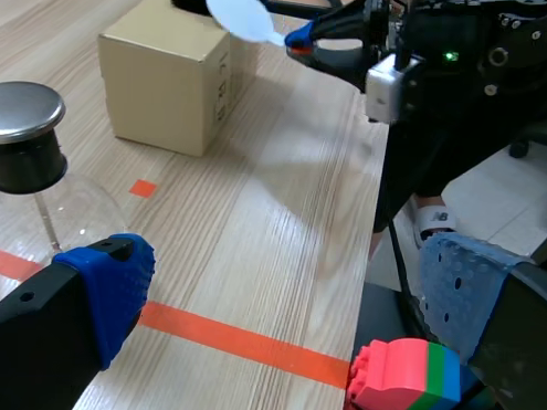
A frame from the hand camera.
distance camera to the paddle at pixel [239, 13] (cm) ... 40.4
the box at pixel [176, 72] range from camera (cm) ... 36.5
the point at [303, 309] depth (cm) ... 31.9
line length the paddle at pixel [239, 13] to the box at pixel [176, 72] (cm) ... 8.9
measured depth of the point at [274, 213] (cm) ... 38.5
